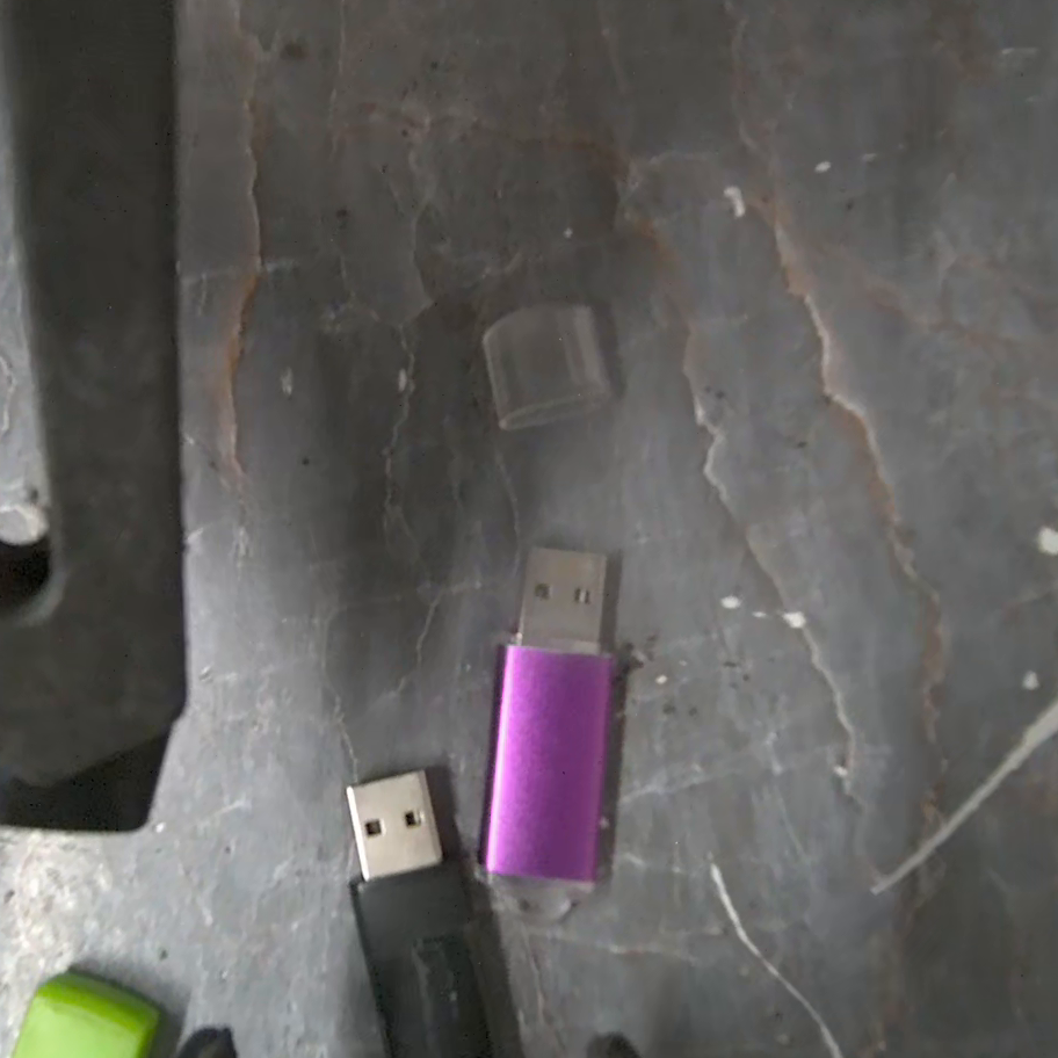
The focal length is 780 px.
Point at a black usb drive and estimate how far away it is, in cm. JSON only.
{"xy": [407, 900], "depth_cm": 11.3}
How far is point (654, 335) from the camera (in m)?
0.12
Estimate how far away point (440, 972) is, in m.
0.11
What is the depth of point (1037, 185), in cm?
12.2
